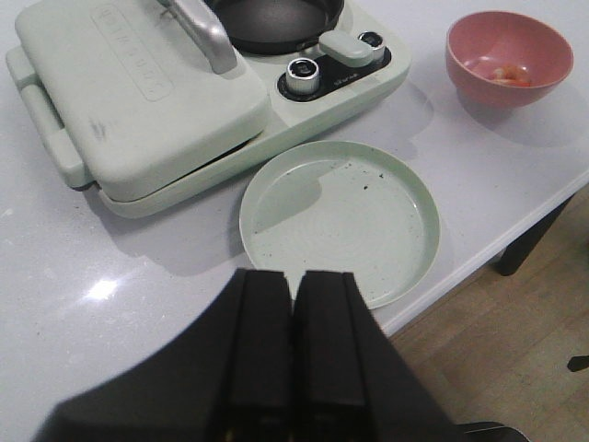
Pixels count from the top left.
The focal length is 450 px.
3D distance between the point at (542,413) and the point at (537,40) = 36.7 in
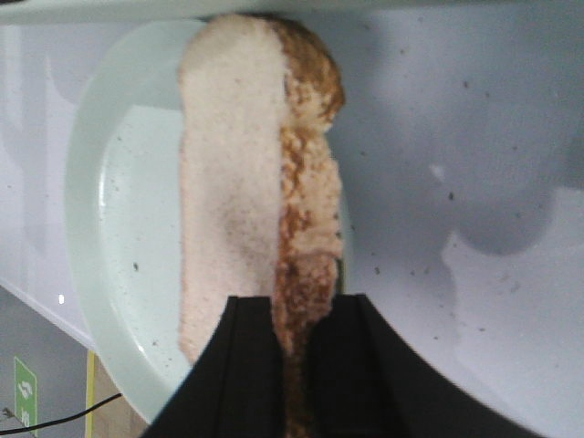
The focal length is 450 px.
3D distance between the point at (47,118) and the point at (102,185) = 3.2 in
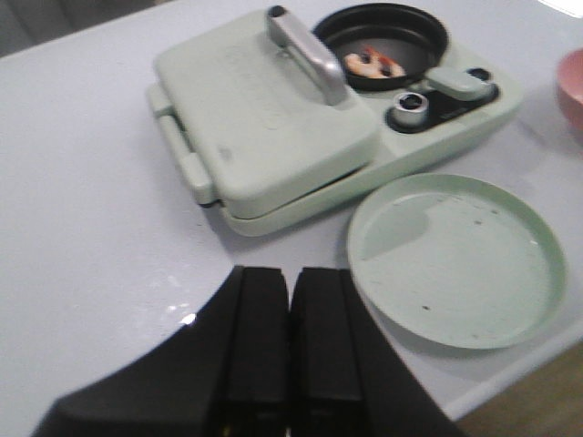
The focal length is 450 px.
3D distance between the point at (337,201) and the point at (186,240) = 6.5 in
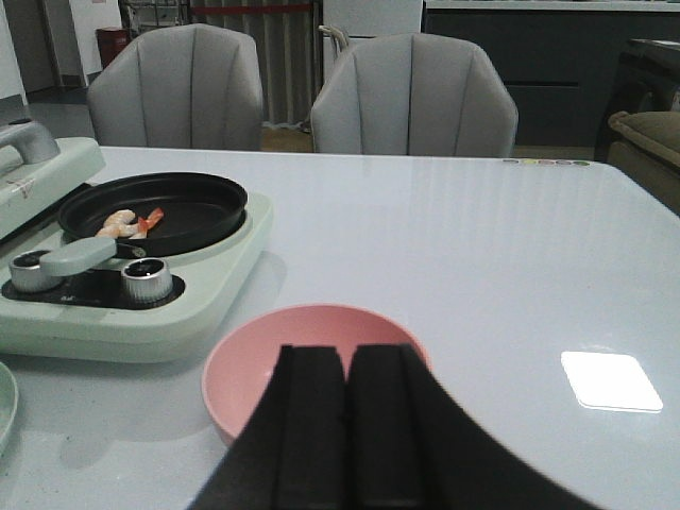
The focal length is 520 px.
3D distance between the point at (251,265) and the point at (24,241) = 7.6 in
